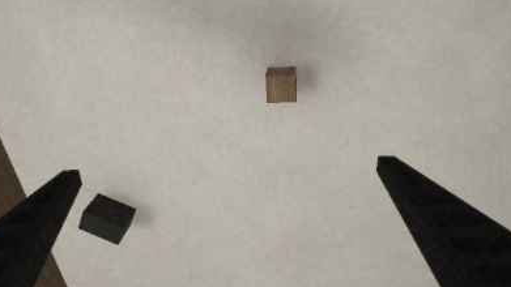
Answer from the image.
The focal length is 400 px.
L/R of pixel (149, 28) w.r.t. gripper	Left
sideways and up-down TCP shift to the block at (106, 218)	Left 12.8 cm and down 22.8 cm
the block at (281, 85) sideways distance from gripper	Right 5.0 cm
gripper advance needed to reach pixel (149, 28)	27.5 cm
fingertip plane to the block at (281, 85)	22.2 cm
